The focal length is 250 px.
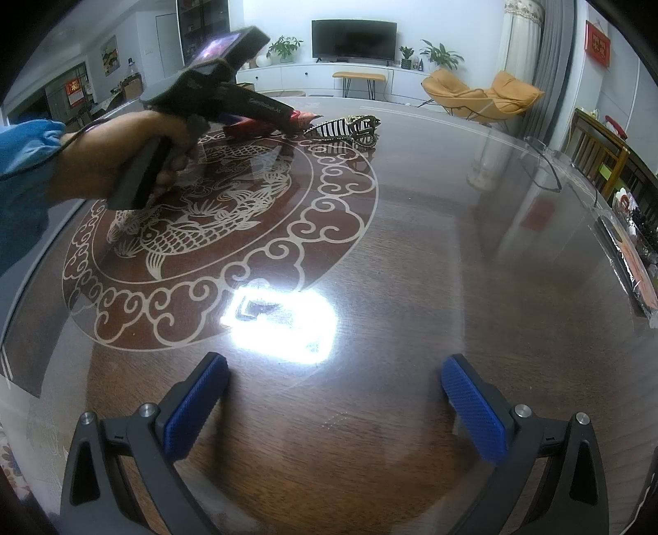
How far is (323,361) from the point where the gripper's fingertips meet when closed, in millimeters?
13

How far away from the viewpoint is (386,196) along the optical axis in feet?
0.639

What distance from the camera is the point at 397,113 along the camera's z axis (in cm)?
34.8

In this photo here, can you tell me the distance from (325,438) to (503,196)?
0.860ft

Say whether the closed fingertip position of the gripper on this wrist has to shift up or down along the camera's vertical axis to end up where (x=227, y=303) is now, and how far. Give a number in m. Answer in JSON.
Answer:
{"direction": "up", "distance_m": 0.024}

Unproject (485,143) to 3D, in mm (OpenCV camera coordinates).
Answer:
(237, -218, 299)

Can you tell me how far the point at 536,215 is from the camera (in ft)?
0.635

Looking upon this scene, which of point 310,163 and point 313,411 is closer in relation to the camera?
point 313,411

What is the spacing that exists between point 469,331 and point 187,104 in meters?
0.254

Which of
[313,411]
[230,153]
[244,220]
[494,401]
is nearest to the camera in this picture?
[494,401]

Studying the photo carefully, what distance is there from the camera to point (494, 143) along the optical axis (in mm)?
307

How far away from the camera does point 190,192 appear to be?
0.211 meters

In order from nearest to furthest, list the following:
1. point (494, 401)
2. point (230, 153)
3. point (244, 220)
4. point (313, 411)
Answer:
point (494, 401) → point (313, 411) → point (244, 220) → point (230, 153)

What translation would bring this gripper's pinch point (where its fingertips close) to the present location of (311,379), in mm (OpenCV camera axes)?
(-12, 9, -17)

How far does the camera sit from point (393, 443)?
94 millimetres

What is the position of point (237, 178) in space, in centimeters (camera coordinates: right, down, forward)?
(-9.3, -10.1, 21.8)

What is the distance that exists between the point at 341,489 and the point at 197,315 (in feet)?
0.393

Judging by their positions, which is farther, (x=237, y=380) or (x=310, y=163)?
(x=310, y=163)

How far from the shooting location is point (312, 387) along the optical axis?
0.110 meters

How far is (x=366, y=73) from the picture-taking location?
1.936 metres

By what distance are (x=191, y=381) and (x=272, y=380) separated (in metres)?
0.041

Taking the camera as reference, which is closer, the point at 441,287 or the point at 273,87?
the point at 441,287

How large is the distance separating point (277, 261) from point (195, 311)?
0.060 m

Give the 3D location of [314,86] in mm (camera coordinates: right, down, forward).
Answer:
(-213, -2204, 2205)

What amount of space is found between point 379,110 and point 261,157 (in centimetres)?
24.6

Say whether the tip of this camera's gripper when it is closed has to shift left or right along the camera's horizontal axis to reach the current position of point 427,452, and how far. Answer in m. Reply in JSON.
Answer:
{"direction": "right", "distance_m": 0.041}

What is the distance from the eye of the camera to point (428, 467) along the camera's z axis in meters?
0.085
